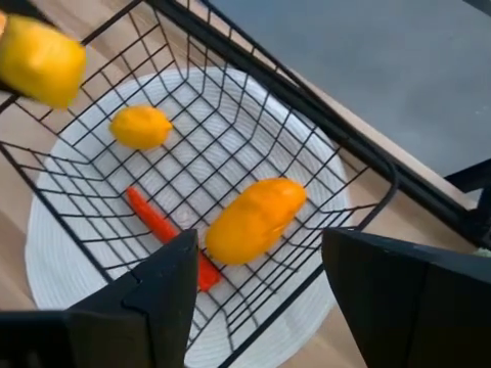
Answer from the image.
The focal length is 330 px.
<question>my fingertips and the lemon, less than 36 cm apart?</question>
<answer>yes</answer>
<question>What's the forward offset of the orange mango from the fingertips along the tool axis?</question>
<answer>19.3 cm</answer>
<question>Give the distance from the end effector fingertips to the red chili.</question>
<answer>26.6 cm</answer>
